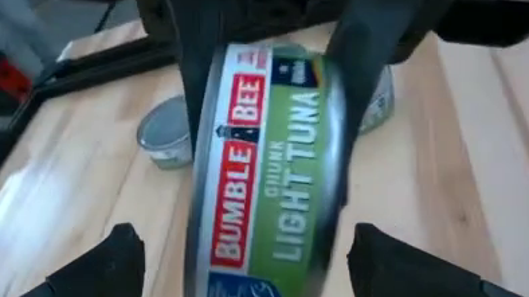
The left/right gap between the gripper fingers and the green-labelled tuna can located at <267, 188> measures 0.5 cm to the right.
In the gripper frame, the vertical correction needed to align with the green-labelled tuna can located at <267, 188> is 1.5 cm up.
